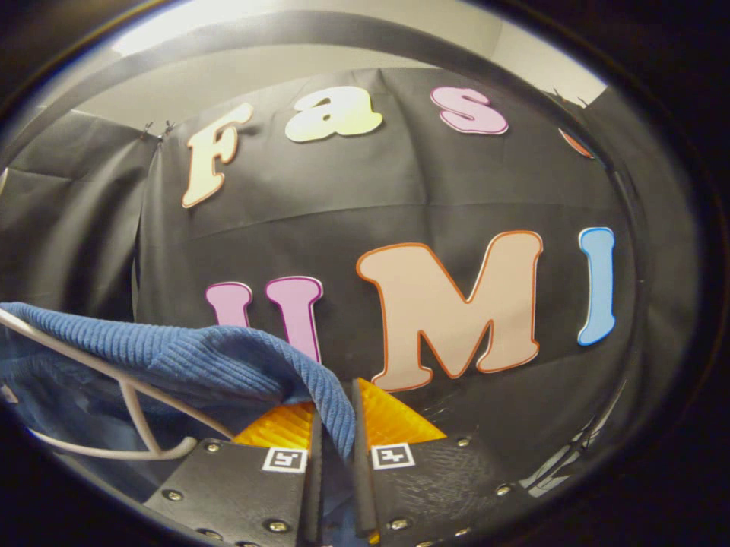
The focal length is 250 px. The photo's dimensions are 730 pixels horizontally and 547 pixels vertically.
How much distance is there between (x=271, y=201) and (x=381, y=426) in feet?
1.609

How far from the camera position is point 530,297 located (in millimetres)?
373

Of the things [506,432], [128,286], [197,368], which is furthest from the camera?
[128,286]

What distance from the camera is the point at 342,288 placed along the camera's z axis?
0.413 m

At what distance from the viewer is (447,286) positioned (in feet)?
1.262

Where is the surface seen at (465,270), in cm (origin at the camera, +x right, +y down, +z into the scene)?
(17.3, -0.7, 39.1)

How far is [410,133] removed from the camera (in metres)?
0.458

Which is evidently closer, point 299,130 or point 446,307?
point 446,307

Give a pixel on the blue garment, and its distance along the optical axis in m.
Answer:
(188, 358), 0.087 m

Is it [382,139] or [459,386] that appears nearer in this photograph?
[459,386]

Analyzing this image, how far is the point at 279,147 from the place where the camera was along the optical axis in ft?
1.597

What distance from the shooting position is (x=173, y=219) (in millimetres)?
502

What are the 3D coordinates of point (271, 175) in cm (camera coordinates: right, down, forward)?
(-20.0, -25.0, 47.2)

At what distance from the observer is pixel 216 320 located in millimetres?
449

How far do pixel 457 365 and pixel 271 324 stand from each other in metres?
0.355

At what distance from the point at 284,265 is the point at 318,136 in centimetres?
35.6

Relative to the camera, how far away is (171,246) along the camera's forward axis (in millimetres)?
491

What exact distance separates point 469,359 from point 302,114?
0.749 m
